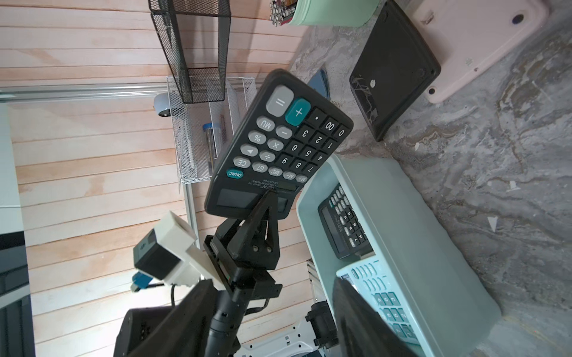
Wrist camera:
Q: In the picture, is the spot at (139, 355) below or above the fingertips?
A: below
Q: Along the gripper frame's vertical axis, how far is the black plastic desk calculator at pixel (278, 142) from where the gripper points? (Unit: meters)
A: 0.031 meters up
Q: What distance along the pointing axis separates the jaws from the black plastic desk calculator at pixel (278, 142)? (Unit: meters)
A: 0.118 meters
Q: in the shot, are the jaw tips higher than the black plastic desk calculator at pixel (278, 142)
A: no
